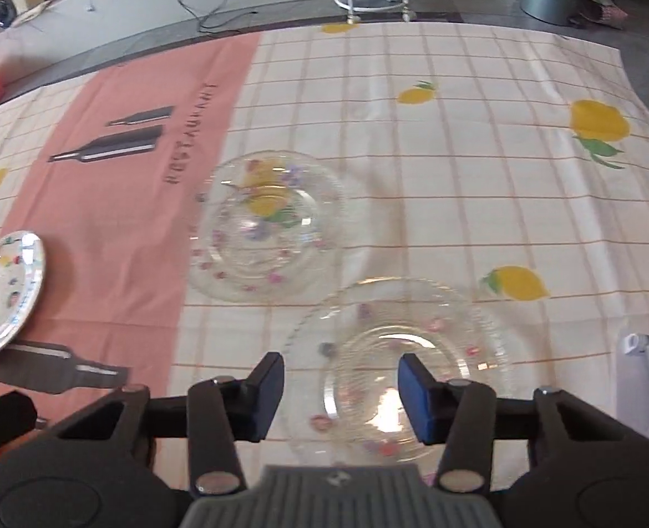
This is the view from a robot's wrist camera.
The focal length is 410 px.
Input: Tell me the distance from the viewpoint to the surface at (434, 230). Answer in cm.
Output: 30.5
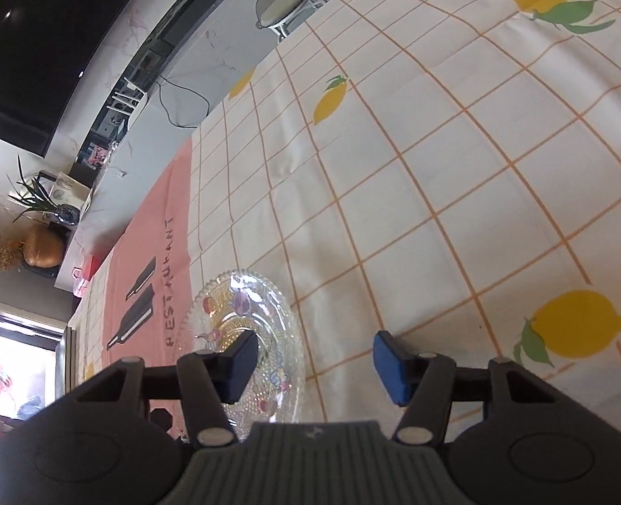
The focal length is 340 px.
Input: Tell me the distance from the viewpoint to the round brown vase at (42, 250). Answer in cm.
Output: 181.2
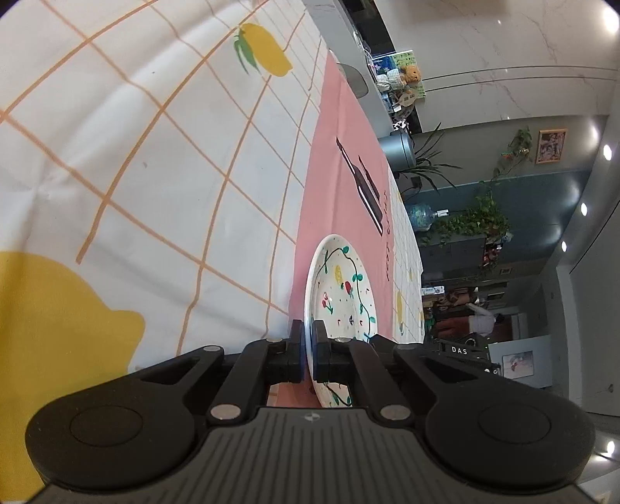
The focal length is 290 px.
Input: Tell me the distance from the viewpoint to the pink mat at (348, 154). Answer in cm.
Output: 26.2
